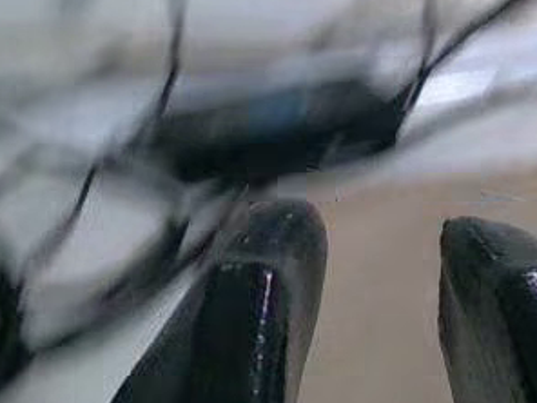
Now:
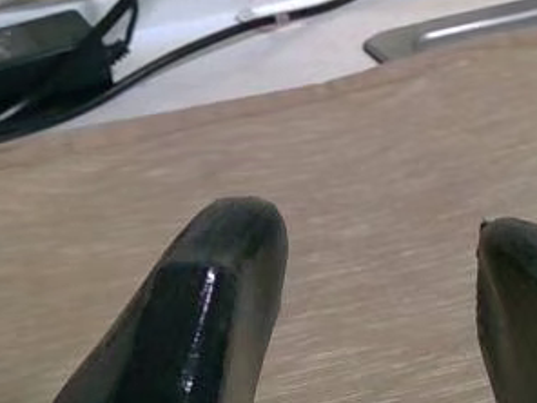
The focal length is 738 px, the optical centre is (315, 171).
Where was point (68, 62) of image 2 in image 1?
[361, 119]
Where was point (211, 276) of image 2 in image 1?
on the gripper
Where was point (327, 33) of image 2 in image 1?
out of view
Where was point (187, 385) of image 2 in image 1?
on the gripper
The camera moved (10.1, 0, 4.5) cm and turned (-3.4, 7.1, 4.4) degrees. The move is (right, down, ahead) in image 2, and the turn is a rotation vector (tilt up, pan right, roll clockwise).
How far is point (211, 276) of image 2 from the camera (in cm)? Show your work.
Same point in image 1: it moves with the camera, so can't triangulate
Depth by eye ≈ 7.4 cm
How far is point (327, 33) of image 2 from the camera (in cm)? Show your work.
Same point in image 1: out of view, so can't triangulate
Depth by eye ≈ 43.6 cm
